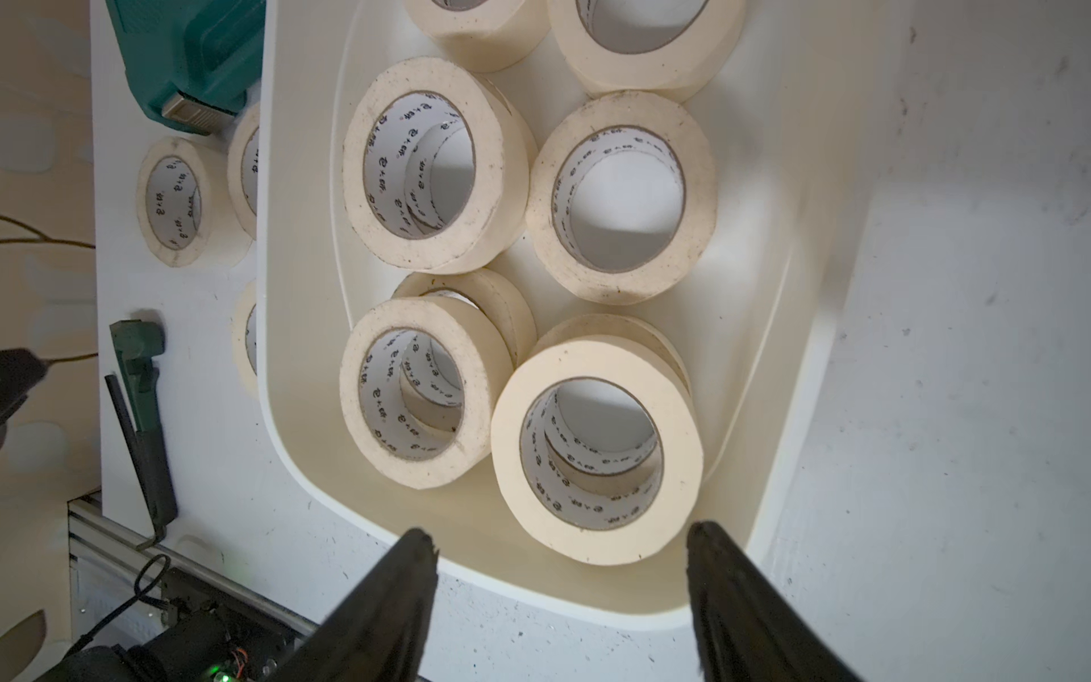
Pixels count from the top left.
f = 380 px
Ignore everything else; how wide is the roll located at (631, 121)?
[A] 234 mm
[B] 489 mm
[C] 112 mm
C
